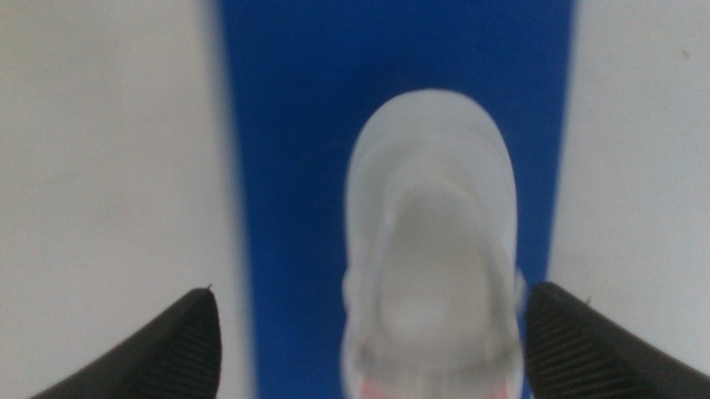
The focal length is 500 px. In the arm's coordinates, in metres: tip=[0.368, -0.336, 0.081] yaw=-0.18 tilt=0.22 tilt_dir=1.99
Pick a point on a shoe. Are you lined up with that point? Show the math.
Shoe: at (433, 338)
Spot straight below the gripper: (389, 251)
Offset right in the image ≈ 0.014 m
Offset up in the image ≈ -0.030 m
Image right, in the arm's axes = (cos(yaw), sin(yaw)) = (cos(-0.18), sin(-0.18)) = (0.984, -0.179)
Image up, in the arm's axes = (-sin(yaw), cos(yaw)) = (0.179, 0.984)
Move = offset right * image right + offset up * image up = 0.014 * (0.984, -0.179) + (-0.030) * (0.179, 0.984) = (0.008, -0.032) m
Goal = tip + move = (0.368, -0.336) + (0.008, -0.032) = (0.376, -0.368) m
Length of the move = sqrt(0.008^2 + (-0.032)^2) = 0.033 m
Lined up (within 0.02 m)? 0.033 >= 0.02, so no
